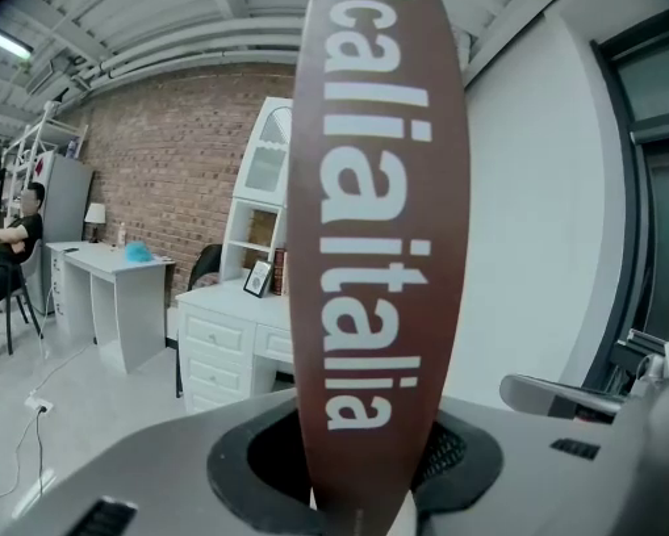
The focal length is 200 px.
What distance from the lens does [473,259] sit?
911 millimetres

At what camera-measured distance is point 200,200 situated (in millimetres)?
1379

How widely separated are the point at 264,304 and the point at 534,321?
1.227 metres

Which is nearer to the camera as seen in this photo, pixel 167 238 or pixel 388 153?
pixel 388 153

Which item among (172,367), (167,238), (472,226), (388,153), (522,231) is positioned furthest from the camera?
(167,238)

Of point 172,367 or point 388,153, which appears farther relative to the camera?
point 172,367

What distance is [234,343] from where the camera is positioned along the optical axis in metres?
0.777

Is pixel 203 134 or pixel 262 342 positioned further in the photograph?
pixel 203 134

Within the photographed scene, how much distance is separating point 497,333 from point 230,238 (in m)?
1.472

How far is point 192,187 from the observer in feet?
4.492

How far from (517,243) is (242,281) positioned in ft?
5.068

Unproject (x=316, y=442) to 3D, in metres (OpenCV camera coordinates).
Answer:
(-0.008, 0.063, 0.057)

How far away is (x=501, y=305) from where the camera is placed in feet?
2.341

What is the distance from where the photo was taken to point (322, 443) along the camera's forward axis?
0.057 m

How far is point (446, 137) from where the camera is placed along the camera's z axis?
0.044 m

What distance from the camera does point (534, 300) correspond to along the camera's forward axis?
1.920ft

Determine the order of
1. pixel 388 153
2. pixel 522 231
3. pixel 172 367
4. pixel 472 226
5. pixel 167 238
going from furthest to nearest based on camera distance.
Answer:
pixel 167 238 → pixel 172 367 → pixel 472 226 → pixel 522 231 → pixel 388 153

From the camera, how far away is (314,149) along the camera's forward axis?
0.047m

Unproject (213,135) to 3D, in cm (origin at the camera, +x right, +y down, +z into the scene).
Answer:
(-96.5, -106.1, 132.8)

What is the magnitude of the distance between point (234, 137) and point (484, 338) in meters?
2.072

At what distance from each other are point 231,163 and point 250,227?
1.738ft

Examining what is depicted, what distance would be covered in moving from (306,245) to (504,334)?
3.305ft

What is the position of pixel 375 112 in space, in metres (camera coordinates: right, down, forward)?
(0.010, -0.041, 0.044)
